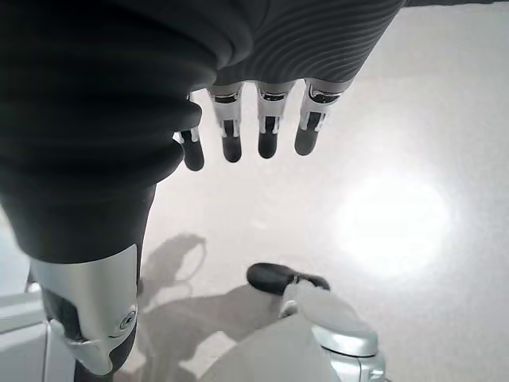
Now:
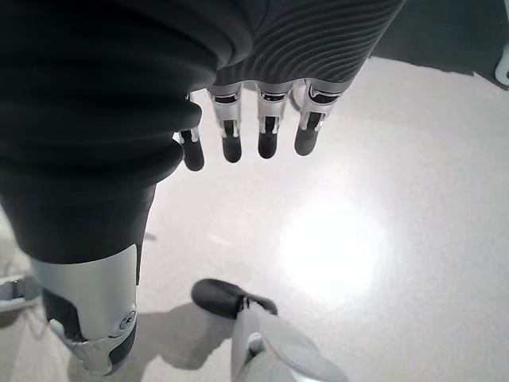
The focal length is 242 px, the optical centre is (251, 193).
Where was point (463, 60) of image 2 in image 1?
out of view
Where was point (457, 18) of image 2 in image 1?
out of view
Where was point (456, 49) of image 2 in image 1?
out of view
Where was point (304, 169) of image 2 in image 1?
[336, 143]
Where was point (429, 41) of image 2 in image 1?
out of view
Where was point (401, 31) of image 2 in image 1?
out of view
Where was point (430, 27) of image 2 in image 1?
out of view
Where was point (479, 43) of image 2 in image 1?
out of view
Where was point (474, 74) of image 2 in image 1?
out of view
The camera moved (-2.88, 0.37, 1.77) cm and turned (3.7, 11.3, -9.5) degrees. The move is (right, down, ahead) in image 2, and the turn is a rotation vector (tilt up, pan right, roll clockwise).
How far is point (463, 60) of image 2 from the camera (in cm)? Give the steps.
Same point in image 1: out of view, so can't triangulate
Depth by eye ~ 60.5 cm
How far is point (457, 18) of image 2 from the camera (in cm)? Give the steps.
Same point in image 1: out of view, so can't triangulate
Depth by eye ~ 62.5 cm
